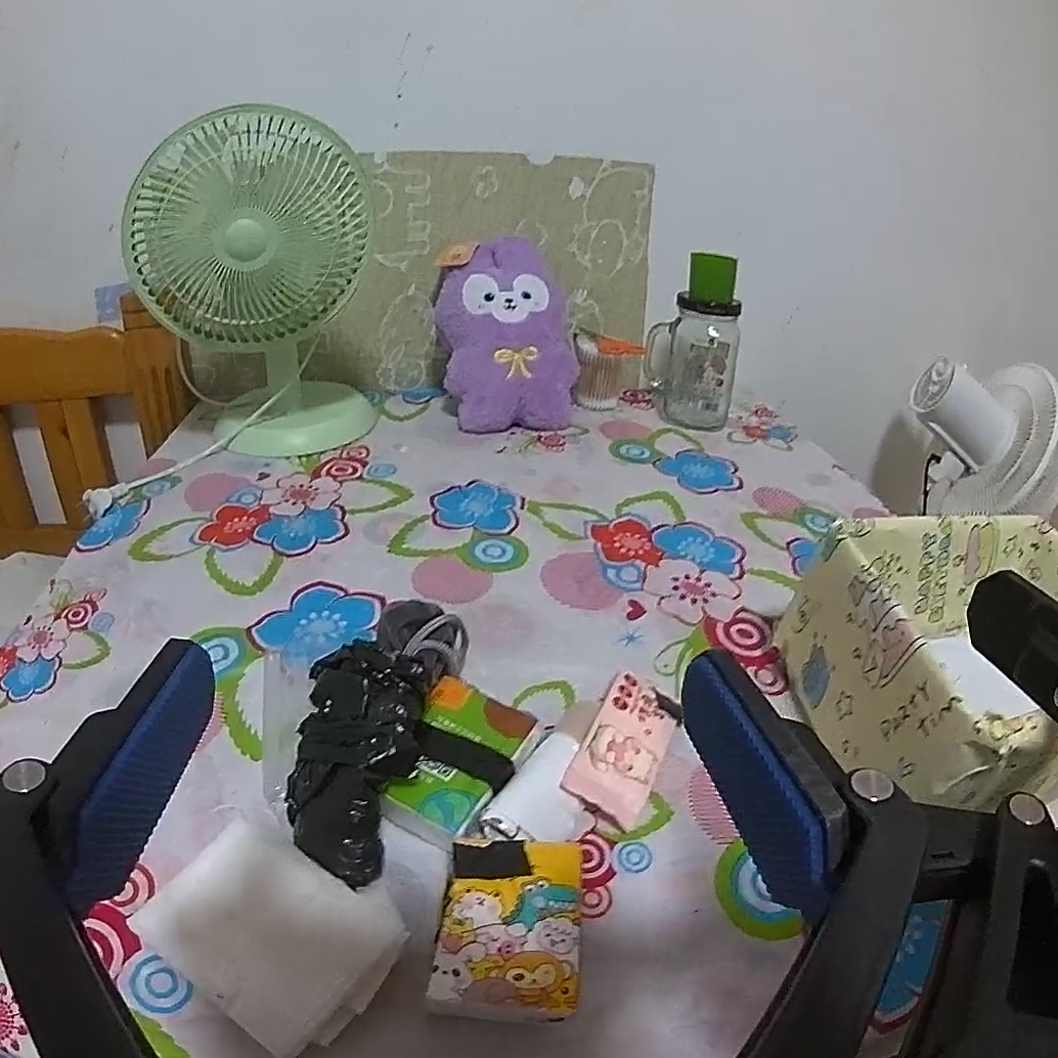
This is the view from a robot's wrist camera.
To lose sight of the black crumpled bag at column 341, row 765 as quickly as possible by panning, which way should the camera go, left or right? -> right
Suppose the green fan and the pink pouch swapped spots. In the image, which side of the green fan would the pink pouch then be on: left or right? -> left
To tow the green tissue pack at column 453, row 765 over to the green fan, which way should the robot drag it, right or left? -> left
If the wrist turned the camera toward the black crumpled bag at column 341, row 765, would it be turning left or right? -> left
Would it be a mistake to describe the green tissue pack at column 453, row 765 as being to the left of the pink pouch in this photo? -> no
